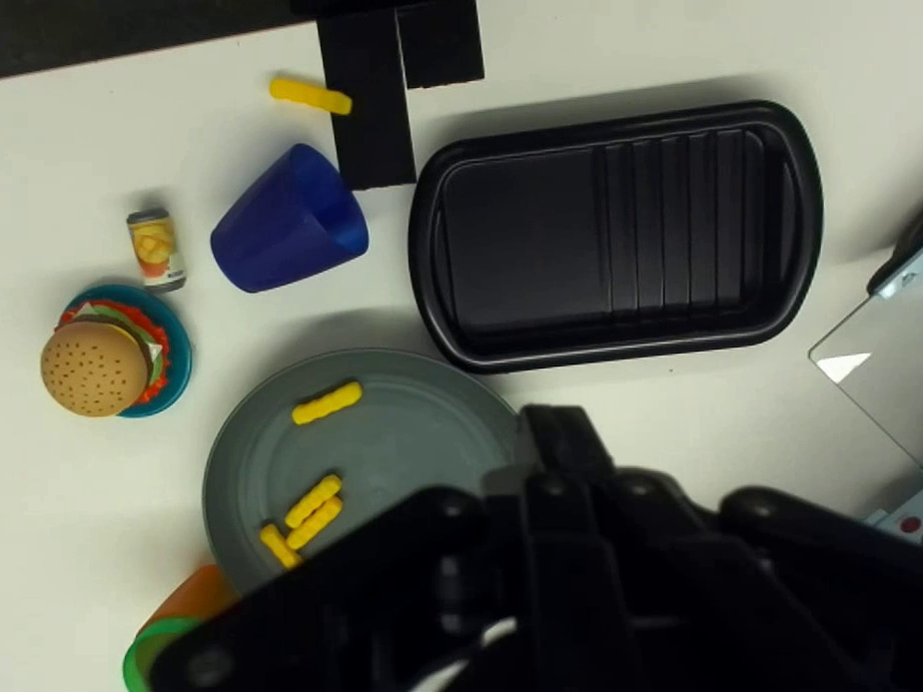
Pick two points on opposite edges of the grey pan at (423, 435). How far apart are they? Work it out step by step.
Actual size ≈ 22.4 cm
Edge pixels: (204, 507), (485, 386)
Size in pixels = √((485 - 204)² + (507 - 386)²) = 306 px
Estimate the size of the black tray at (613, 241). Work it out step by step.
Actual size ≈ 25.8 cm
Edge pixels: (409, 266), (821, 214)
Size in pixels = √((821 - 409)² + (266 - 214)²) = 415 px
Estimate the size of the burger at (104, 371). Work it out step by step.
Actual size ≈ 8.0 cm
Edge pixels: (101, 416), (110, 299)
Size in pixels = √((110 - 101)² + (416 - 299)²) = 117 px
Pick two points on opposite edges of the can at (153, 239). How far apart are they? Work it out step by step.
Actual size ≈ 5.5 cm
Edge pixels: (146, 210), (167, 291)
Size in pixels = √((167 - 146)² + (291 - 210)²) = 84 px
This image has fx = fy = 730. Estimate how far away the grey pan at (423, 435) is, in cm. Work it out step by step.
Depth = focal length × actual size / size in pixels = 730 × 22.4 / 306 = 53.4 cm
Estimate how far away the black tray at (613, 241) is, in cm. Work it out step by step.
Depth = focal length × actual size / size in pixels = 730 × 25.8 / 415 = 45.4 cm
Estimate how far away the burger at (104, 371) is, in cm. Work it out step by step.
Depth = focal length × actual size / size in pixels = 730 × 8.0 / 117 = 49.9 cm
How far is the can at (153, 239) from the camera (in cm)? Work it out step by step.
Depth = focal length × actual size / size in pixels = 730 × 5.5 / 84 = 47.8 cm
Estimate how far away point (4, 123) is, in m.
0.488
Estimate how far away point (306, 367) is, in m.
0.508
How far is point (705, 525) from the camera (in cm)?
11.8
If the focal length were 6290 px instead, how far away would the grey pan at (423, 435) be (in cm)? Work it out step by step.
Depth = focal length × actual size / size in pixels = 6290 × 22.4 / 306 = 460.4 cm
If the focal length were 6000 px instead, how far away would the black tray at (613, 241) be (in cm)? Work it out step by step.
Depth = focal length × actual size / size in pixels = 6000 × 25.8 / 415 = 373.0 cm
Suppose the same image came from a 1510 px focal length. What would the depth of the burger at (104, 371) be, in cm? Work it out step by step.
Depth = focal length × actual size / size in pixels = 1510 × 8.0 / 117 = 103.2 cm
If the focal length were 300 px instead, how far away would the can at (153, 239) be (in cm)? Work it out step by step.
Depth = focal length × actual size / size in pixels = 300 × 5.5 / 84 = 19.6 cm
